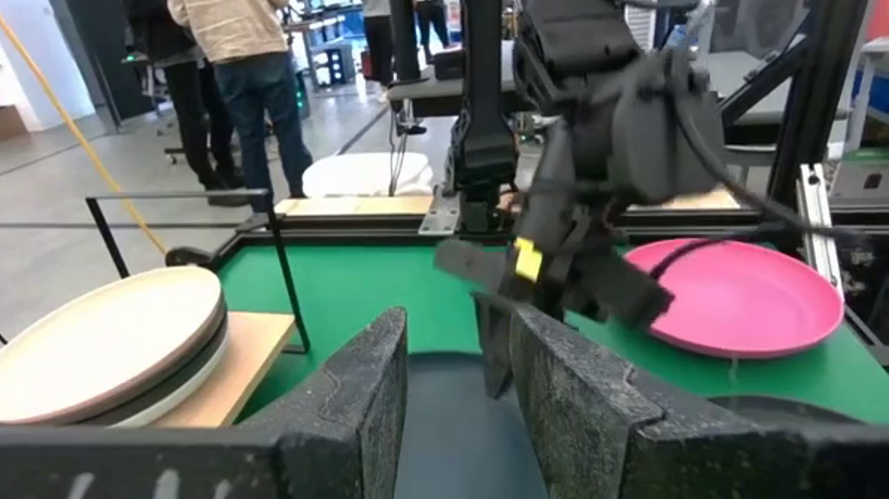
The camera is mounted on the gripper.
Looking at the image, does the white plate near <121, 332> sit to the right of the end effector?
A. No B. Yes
A. No

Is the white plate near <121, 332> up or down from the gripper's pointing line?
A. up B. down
B. down

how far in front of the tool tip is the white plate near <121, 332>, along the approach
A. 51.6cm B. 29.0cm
B. 29.0cm

